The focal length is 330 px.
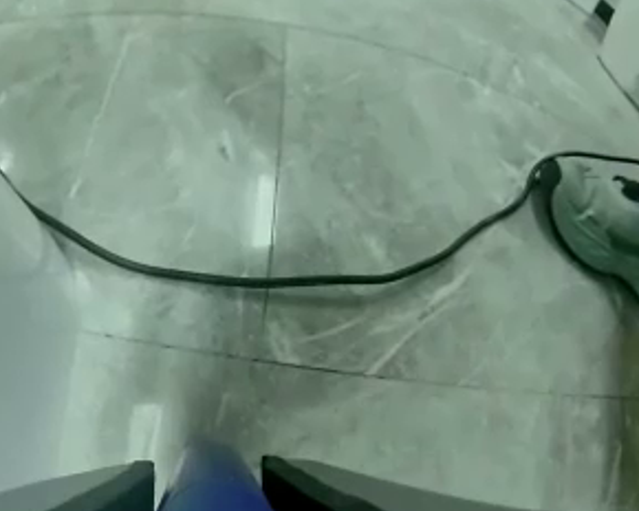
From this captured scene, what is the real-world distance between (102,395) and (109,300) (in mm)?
67

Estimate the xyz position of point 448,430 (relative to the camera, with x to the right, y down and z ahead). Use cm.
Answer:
(10.4, 12.6, 24.1)

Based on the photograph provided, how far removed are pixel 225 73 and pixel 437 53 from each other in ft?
1.062

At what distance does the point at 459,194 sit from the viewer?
1.142 ft

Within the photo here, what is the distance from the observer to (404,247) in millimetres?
295

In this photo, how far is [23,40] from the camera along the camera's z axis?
11.26 inches

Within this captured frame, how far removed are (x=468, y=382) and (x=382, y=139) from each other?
234 millimetres

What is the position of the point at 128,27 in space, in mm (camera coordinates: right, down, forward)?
(-212, -300, 337)

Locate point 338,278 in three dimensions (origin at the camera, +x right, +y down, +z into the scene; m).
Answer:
(0.014, 0.017, 0.261)

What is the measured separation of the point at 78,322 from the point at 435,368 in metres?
0.266

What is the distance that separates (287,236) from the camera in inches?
10.39

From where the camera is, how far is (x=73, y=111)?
0.843 ft

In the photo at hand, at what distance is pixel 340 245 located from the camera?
10.85 inches

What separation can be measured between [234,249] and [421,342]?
15.9 centimetres

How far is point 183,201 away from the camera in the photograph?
9.80 inches

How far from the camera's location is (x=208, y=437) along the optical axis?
0.184m

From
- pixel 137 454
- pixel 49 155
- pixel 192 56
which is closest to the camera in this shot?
pixel 137 454

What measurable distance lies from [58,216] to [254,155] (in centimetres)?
17.5

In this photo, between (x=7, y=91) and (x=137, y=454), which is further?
(x=7, y=91)

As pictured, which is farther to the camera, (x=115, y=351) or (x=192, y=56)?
(x=192, y=56)

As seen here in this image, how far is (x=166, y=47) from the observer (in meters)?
0.332

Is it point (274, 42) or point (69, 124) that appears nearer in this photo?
point (69, 124)

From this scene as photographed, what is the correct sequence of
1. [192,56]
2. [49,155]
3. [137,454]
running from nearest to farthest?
[137,454] < [49,155] < [192,56]
